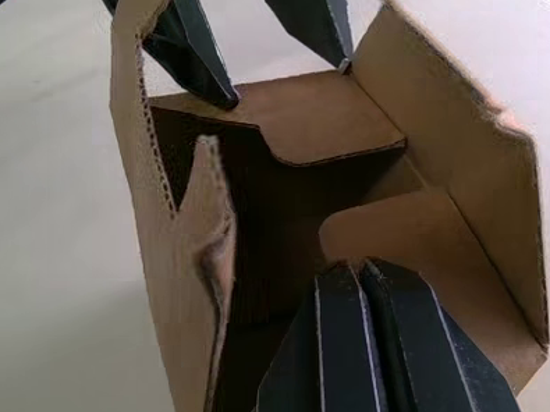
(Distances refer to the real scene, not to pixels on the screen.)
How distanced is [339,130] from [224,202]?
0.278 ft

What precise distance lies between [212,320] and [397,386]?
0.024 meters

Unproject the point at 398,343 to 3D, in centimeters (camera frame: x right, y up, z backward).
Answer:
(1.5, -1.7, -6.6)

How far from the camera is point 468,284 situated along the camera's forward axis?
104 millimetres

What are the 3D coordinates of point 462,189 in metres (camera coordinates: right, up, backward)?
(0.039, 0.003, -0.111)

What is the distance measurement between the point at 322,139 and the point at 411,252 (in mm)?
45

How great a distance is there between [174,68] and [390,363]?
4.43 inches

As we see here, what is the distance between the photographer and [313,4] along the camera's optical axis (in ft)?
0.545

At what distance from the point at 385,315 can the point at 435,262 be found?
0.121ft

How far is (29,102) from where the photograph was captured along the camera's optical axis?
0.841 feet

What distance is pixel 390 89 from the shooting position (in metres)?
0.141

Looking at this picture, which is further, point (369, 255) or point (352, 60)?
point (352, 60)

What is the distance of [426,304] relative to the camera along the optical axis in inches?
2.92

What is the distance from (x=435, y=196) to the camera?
116 mm

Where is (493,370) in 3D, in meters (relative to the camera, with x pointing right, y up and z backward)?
(0.027, -0.020, -0.064)

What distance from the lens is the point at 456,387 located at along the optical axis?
60mm

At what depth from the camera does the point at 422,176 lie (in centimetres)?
12.7

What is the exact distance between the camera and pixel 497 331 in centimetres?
9.8

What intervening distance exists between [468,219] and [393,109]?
41mm
